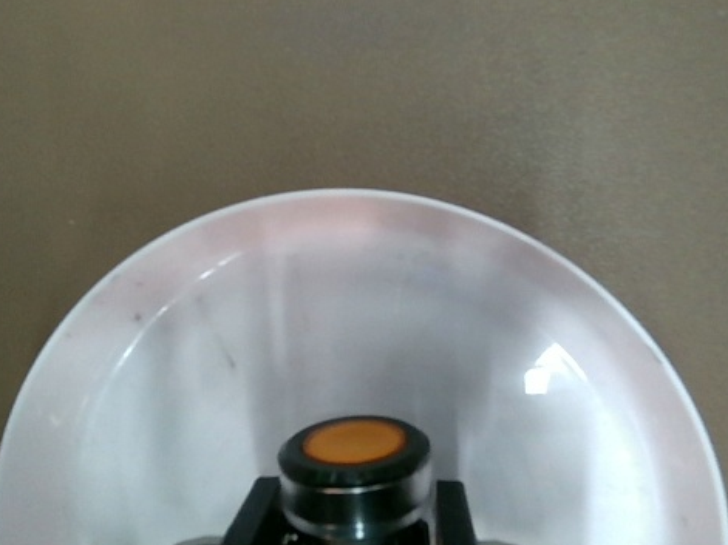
pixel [530, 164] z-depth (inches) = 5.9
the pink plate at [370, 297] z-depth (inches) = 6.0
the orange switch at [357, 459] z-depth (inches) = 5.0
pixel [265, 184] z-depth (inches) = 6.3
pixel [36, 47] z-depth (inches) = 6.6
pixel [252, 198] z-depth (inches) = 6.3
